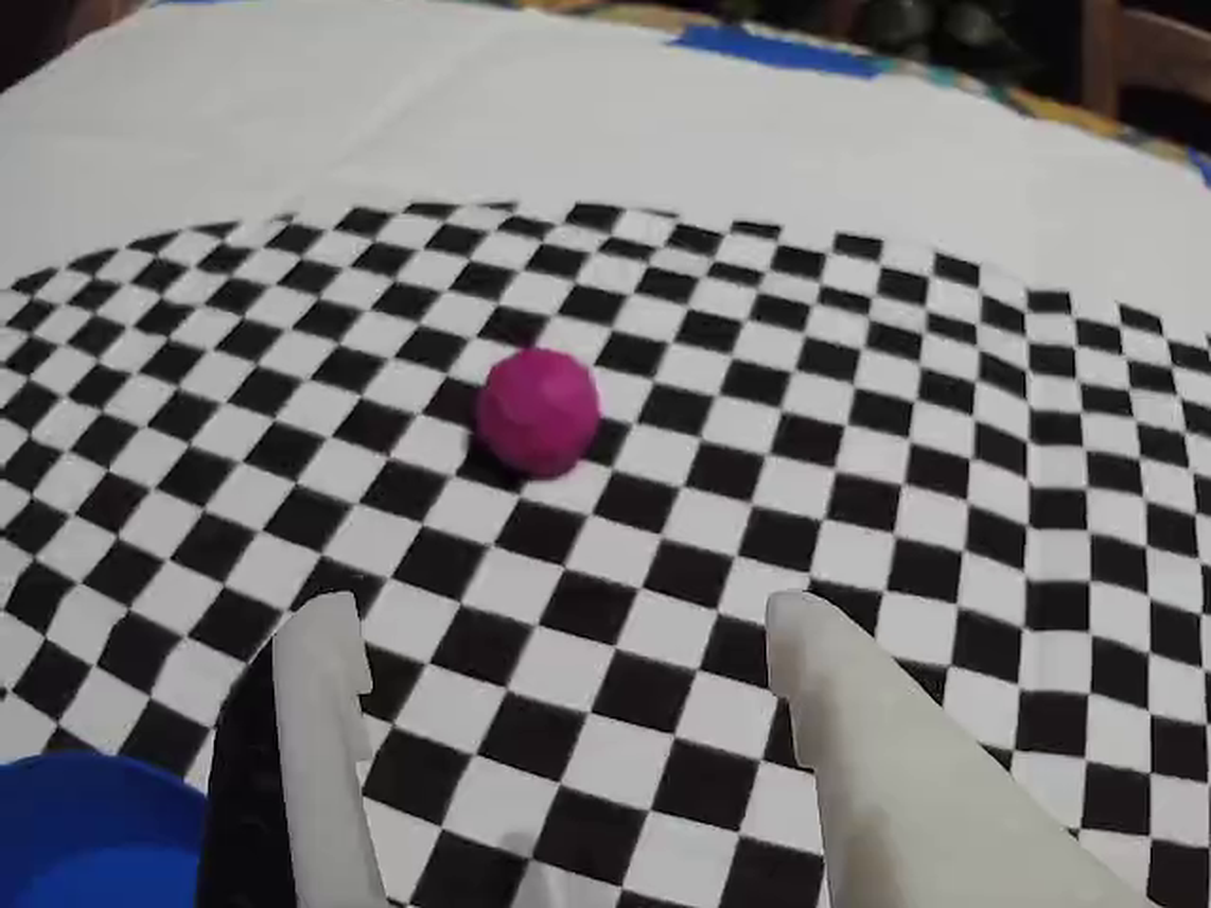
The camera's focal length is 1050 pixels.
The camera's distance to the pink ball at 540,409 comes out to 267 mm.
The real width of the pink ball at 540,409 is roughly 32 mm.
